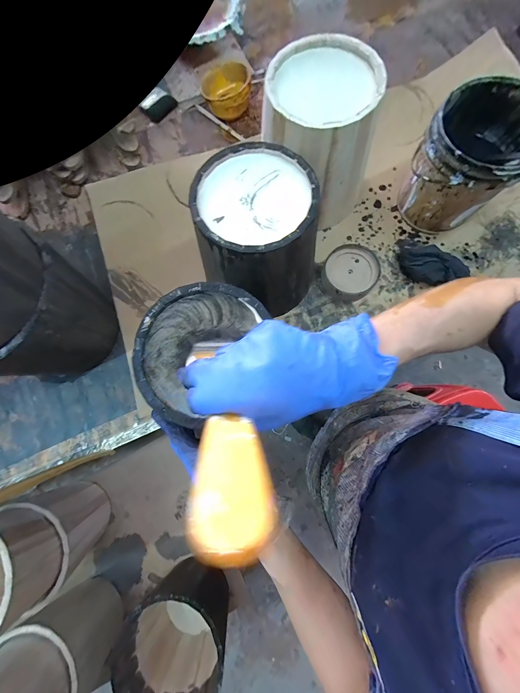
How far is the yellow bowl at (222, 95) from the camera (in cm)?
60.9
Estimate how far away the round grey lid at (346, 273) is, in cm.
52.5
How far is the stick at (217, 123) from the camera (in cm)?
63.1
